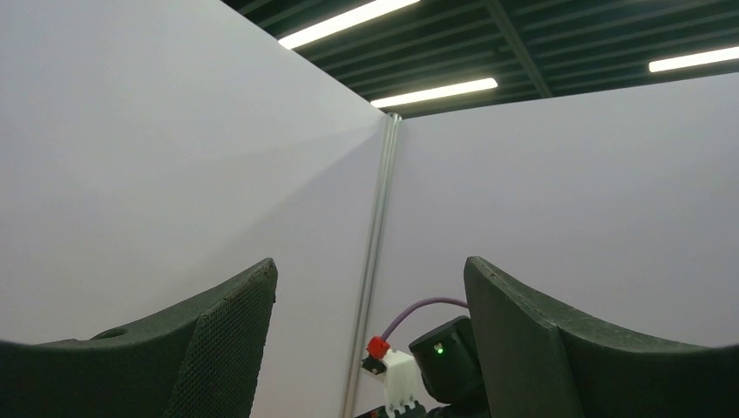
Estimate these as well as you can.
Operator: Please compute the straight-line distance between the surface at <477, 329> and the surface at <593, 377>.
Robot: About 6.9 centimeters.
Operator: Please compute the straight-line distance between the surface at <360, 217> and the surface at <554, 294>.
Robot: About 49.3 centimeters.
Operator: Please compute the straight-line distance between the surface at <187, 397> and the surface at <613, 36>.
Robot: About 276.7 centimeters.
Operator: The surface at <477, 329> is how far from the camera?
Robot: About 13.1 centimeters.
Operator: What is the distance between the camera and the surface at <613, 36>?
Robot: About 218.3 centimeters.
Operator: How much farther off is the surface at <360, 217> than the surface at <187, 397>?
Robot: About 92.3 centimeters.
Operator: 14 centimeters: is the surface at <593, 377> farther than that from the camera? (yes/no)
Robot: No.
